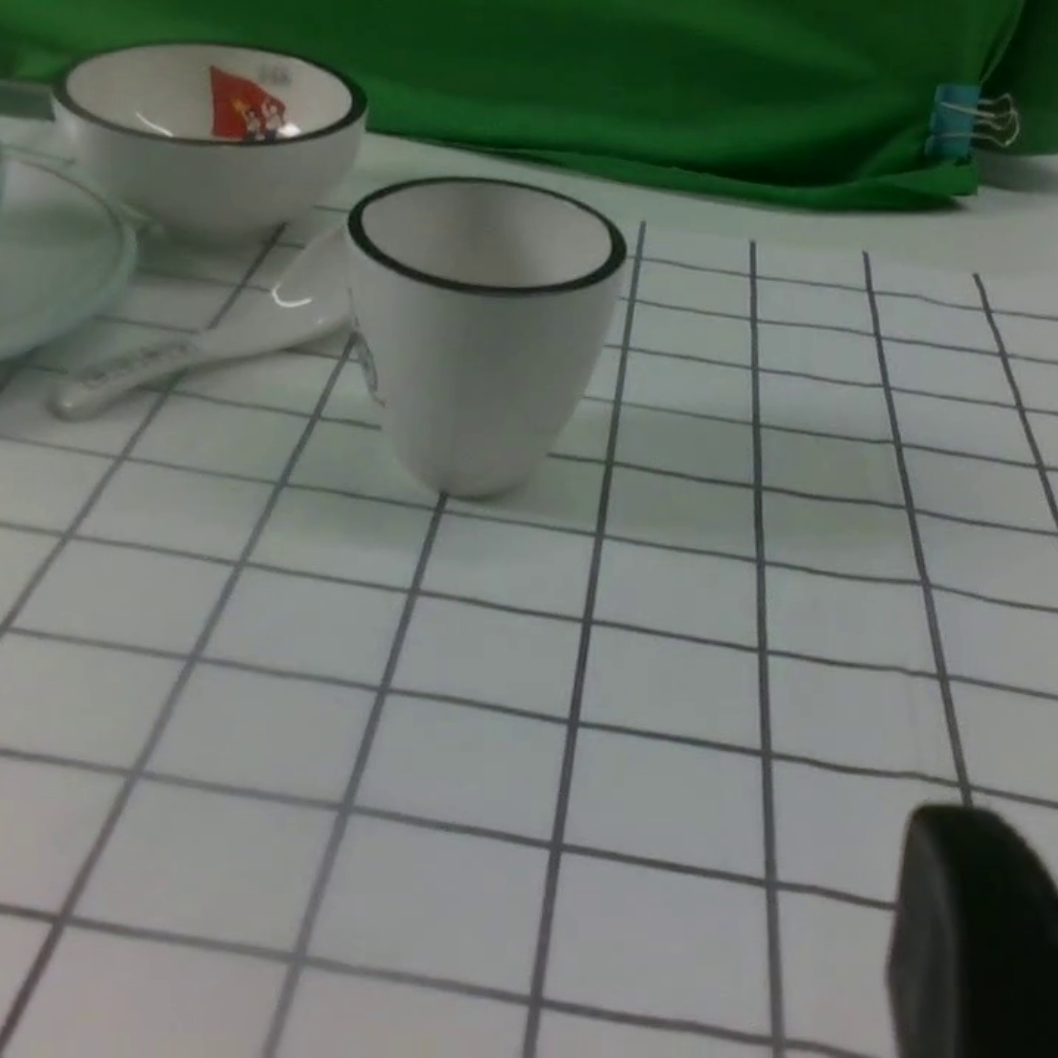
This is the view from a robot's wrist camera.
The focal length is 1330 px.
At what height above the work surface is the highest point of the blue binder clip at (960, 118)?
Its top is 5.4 centimeters up.
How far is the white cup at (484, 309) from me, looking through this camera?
I'd say 34.5 centimeters.
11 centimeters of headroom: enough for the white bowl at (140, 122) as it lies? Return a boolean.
True
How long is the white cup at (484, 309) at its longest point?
Probably 9.4 centimeters.
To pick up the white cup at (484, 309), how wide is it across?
Somewhere near 6.7 centimeters.
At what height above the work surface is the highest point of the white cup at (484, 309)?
Its top is 7.8 centimeters up.
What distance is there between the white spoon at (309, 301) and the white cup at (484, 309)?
Best guess: 14.1 centimeters.
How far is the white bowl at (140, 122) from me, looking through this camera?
The white bowl at (140, 122) sits about 52.5 centimeters away.
